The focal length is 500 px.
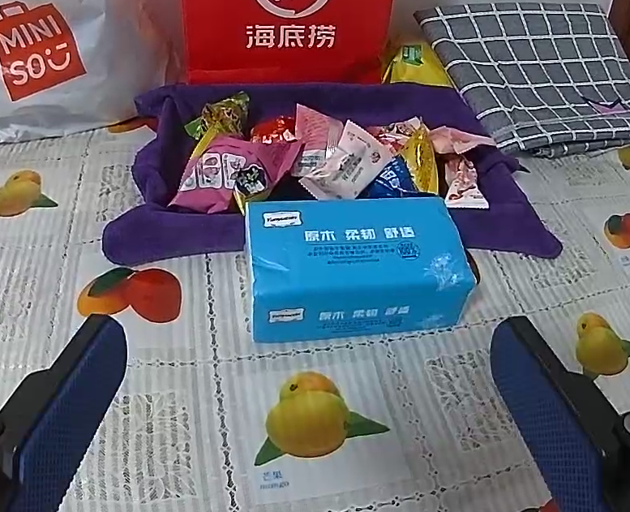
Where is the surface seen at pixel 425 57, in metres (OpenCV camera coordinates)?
(0.137, -0.240, 0.565)

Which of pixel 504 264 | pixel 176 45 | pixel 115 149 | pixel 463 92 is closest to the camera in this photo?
pixel 504 264

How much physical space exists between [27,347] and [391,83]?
0.476 meters

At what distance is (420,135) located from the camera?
17.31 inches

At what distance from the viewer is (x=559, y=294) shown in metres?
0.402

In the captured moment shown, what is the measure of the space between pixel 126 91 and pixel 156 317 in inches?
10.38

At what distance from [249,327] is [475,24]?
0.485 meters

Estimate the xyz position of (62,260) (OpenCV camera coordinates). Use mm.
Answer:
(-211, 10, 380)

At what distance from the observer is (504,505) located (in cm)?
27.9

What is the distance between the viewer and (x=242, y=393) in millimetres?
325

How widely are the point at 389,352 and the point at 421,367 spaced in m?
0.026

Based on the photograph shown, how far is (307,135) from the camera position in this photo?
0.453 metres

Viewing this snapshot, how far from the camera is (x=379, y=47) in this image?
1.714ft

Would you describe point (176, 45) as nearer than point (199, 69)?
No

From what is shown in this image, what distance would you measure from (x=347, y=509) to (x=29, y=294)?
0.931 ft

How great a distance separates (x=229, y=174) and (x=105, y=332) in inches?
11.52

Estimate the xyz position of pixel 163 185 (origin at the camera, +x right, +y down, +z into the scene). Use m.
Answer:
(-0.127, -0.057, 0.400)

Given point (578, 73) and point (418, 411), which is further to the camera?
point (578, 73)

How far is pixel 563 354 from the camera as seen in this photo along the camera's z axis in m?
0.360

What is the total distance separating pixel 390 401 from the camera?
331 mm

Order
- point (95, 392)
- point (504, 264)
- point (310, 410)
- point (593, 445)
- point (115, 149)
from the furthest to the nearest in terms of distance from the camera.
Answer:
point (115, 149), point (504, 264), point (310, 410), point (95, 392), point (593, 445)

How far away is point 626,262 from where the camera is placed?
0.430 meters

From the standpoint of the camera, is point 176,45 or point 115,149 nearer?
point 115,149
